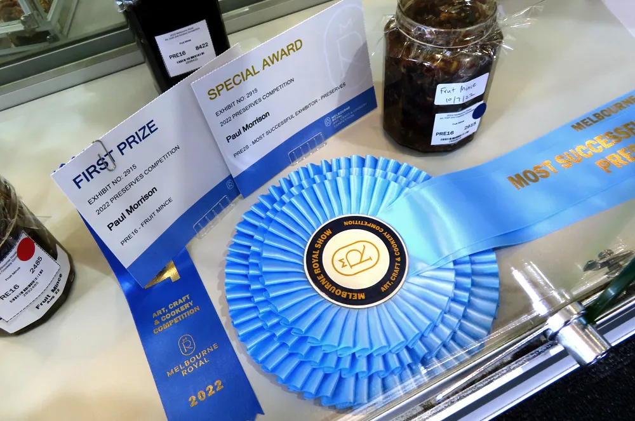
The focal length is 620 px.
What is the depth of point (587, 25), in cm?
54.2
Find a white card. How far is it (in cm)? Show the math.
Position in the image: (152, 180)
Edges: (110, 248), (235, 46)
Apparent span = sqrt((235 - 110)^2 + (248 - 46)^2) = 238 px
Real span: about 14.3 cm
Depth = focal length * real span / apparent span = 620 * 14.3 / 238 = 37.3 cm
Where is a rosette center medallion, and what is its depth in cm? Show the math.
Position in the image: (356, 261)
Edges: (304, 255), (407, 267)
Apparent span = sqrt((407 - 304)^2 + (267 - 255)^2) = 104 px
Real span: about 6.3 cm
Depth = focal length * real span / apparent span = 620 * 6.3 / 104 = 37.6 cm
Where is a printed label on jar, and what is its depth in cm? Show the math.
Position in the image: (186, 48)
Edges: (163, 60), (211, 36)
Apparent span = sqrt((211 - 163)^2 + (60 - 36)^2) = 54 px
Real span: about 3.8 cm
Depth = focal length * real span / apparent span = 620 * 3.8 / 54 = 43.6 cm
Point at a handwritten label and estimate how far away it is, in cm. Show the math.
Position in the image: (460, 91)
Edges: (434, 99), (486, 83)
Apparent span = sqrt((486 - 434)^2 + (99 - 83)^2) = 54 px
Real span: about 3.5 cm
Depth = focal length * real span / apparent span = 620 * 3.5 / 54 = 40.2 cm
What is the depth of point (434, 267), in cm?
37.4
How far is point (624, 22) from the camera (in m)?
0.536
